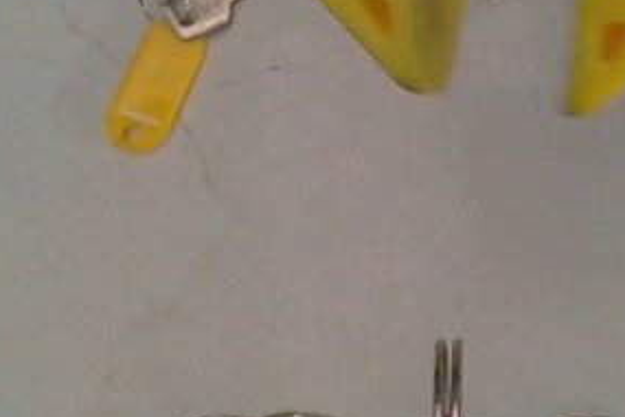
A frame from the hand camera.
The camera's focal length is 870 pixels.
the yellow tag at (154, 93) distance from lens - 11.0 in.
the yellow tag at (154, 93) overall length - 1.6 in.
